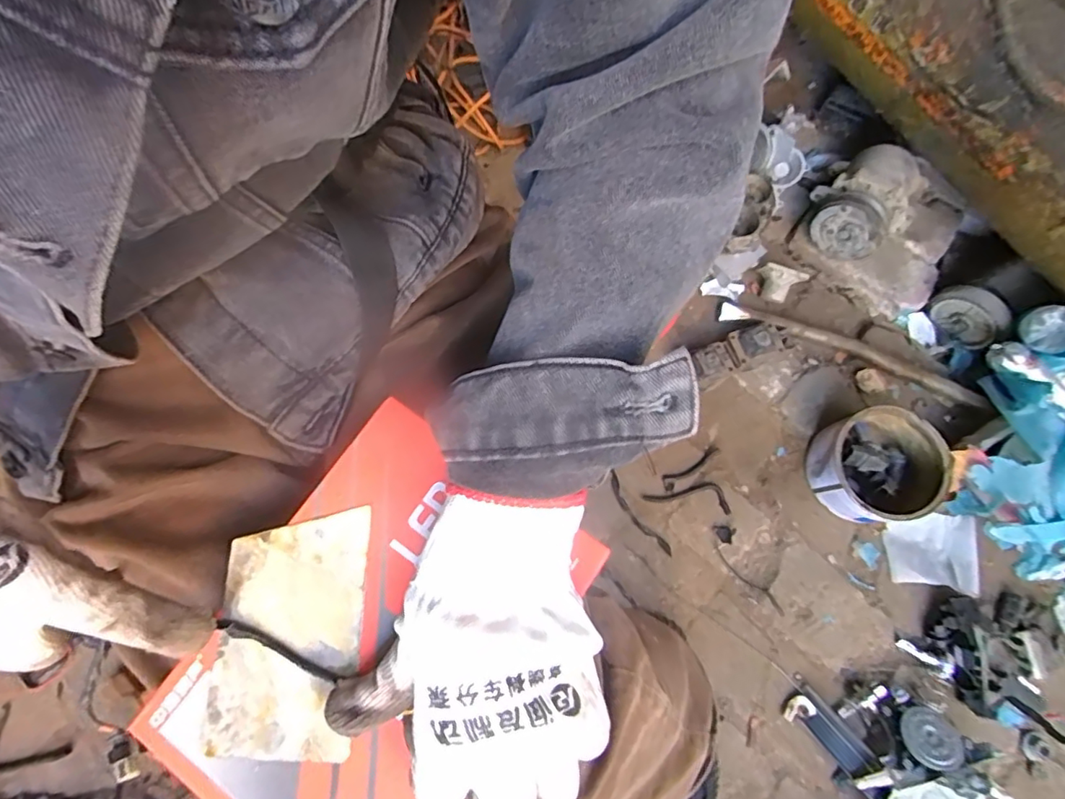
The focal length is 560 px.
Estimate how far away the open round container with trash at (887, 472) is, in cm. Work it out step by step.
Edges: (804, 464), (952, 464)
Actual size: about 21.0 cm
Apparent size = 952 - 804 = 148 px
Depth = focal length * actual size / apparent size = 560 * 21.0 / 148 = 79.5 cm
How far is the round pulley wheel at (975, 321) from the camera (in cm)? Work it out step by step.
Edges: (928, 316), (1012, 316)
Actual size: about 13.3 cm
Apparent size = 1012 - 928 = 84 px
Depth = focal length * actual size / apparent size = 560 * 13.3 / 84 = 88.7 cm
